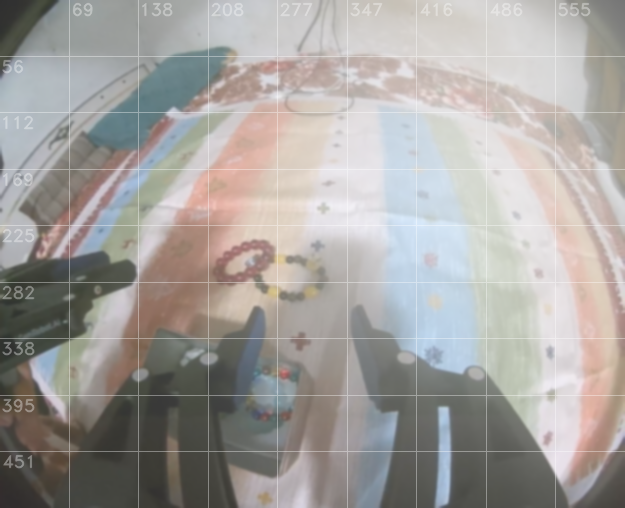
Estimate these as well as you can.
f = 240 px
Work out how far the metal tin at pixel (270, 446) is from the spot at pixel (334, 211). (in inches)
The distance of the metal tin at pixel (270, 446) from the spot at pixel (334, 211) is about 11.2 inches.
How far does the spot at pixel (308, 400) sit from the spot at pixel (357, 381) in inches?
Going straight from the spot at pixel (357, 381) to the spot at pixel (308, 400) covers 1.9 inches.
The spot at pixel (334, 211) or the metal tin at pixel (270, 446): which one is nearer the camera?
Comparing the spot at pixel (334, 211) with the metal tin at pixel (270, 446), the nearer to the camera is the metal tin at pixel (270, 446).
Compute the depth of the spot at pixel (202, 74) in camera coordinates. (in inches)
The camera sees the spot at pixel (202, 74) at a depth of 26.2 inches.
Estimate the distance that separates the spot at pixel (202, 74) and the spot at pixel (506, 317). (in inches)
The spot at pixel (506, 317) lies at a distance from the spot at pixel (202, 74) of about 44.2 inches.
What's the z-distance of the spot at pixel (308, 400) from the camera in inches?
From the lens, the spot at pixel (308, 400) is about 7.4 inches away.
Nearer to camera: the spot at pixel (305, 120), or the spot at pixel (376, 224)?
From the camera's viewpoint, the closer of the spot at pixel (305, 120) and the spot at pixel (376, 224) is the spot at pixel (376, 224).
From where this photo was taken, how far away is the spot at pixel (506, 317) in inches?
Relative to the camera, the spot at pixel (506, 317) sits at a depth of 8.3 inches.
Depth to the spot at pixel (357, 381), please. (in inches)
Looking through the camera, the spot at pixel (357, 381) is about 7.8 inches away.
